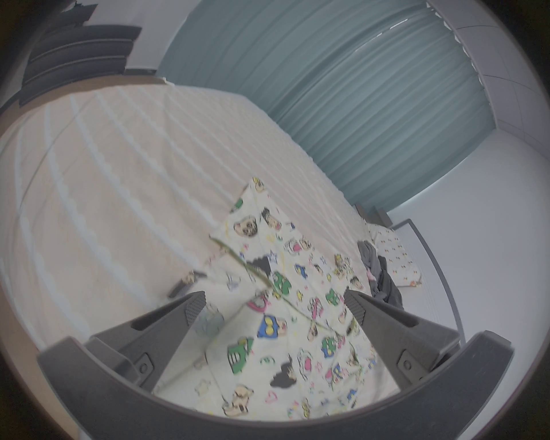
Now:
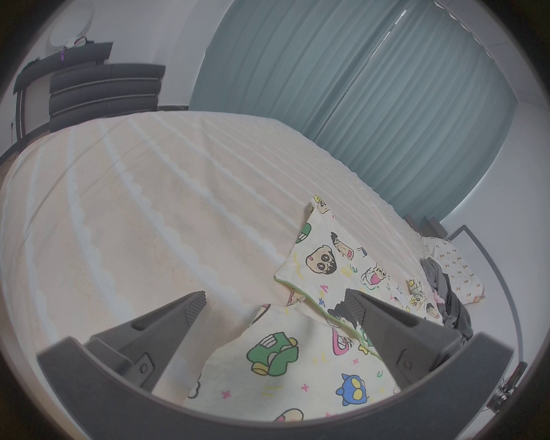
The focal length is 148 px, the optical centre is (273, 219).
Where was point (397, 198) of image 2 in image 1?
[348, 186]
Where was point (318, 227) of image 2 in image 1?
[248, 202]
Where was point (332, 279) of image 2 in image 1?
[253, 241]
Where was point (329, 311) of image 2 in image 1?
[248, 262]
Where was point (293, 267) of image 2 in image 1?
[223, 230]
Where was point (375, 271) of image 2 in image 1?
[299, 241]
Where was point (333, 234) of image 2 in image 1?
[265, 209]
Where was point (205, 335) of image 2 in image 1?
[158, 269]
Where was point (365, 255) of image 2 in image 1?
[293, 229]
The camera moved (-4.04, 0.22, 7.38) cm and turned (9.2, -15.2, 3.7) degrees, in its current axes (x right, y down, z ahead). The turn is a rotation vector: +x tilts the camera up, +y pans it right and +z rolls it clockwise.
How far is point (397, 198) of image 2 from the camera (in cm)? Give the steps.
Same point in image 1: (348, 186)
Lens distortion: too large to triangulate
Depth ~ 122.8 cm
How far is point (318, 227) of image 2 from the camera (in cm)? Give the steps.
Same point in image 1: (248, 202)
Lens distortion: small
Without the rotation = (248, 202) rotated by (-9.2, 15.2, -3.7) degrees = (287, 226)
Disparity in x = 287 - 318 = -31 px
Pixels from centre = 287 - 273 = 14 px
Depth = (focal length * move right - pixels from centre * move ahead) / disparity = (148 * (-4.04) - 14 * 7.38) / (-31) = (-597.92 - 103.32) / (-31) = -701.24 / (-31) = 22.6 cm
